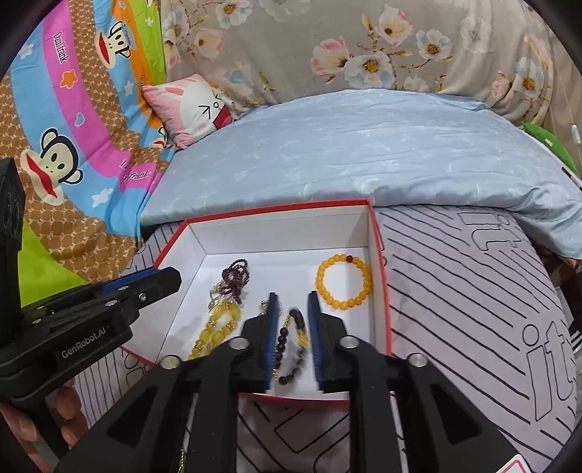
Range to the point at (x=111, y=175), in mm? 437 millimeters.
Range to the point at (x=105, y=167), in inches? 17.4 inches.
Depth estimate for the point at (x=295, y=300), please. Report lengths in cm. 22.4 centimeters.
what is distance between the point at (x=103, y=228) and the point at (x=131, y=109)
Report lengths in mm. 512 millimeters.
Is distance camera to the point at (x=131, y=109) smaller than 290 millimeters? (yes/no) No.
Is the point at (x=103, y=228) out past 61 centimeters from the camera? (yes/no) No.
